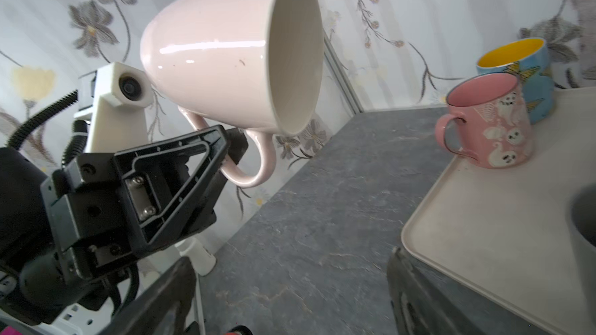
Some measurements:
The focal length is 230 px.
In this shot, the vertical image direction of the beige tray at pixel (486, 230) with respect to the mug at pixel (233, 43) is down.
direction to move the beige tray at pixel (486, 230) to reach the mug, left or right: left
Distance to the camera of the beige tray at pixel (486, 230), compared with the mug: farther.
